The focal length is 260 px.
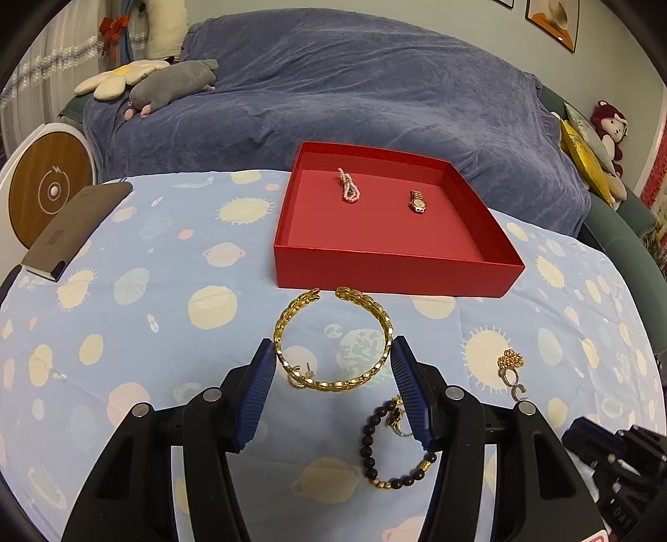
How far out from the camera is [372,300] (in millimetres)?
137

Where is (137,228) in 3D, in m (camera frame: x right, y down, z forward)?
(-0.254, -0.066, 0.257)

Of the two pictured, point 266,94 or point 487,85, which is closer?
point 266,94

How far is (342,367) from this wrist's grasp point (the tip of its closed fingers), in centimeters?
6.2

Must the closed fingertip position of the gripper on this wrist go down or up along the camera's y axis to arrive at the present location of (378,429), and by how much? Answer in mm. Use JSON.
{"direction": "down", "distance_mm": 68}

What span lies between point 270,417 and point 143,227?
0.280 metres

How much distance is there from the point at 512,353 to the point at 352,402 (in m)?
0.165

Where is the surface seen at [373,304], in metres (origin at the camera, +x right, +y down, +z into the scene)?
(0.020, 0.013, 0.136)

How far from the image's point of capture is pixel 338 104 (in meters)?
0.710

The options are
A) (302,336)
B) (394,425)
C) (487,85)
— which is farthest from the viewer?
(487,85)

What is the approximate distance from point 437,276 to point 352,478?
17.6 centimetres

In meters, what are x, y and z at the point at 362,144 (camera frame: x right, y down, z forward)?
(0.081, -0.405, 0.697)

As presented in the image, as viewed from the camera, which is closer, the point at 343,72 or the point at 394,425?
the point at 394,425

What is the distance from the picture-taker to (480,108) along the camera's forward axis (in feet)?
2.849

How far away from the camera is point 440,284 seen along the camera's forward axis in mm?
225

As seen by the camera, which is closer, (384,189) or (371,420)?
(371,420)

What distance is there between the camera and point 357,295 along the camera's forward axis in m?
0.140

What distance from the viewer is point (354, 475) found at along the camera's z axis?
13.2 centimetres

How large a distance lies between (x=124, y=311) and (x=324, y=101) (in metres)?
0.866

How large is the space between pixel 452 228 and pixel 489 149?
66.7 centimetres

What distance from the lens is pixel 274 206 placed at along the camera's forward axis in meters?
0.308

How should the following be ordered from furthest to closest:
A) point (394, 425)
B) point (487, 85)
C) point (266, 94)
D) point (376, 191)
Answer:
point (487, 85) → point (266, 94) → point (376, 191) → point (394, 425)

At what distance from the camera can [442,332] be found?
0.214 meters

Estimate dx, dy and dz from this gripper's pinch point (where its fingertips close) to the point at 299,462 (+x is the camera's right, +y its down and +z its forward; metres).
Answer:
(-0.023, 0.083, 0.004)

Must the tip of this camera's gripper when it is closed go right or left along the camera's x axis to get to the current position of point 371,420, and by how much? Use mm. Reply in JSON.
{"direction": "right", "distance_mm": 25}

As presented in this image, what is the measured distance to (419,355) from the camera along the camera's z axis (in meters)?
0.197

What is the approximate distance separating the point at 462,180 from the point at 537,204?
739 mm
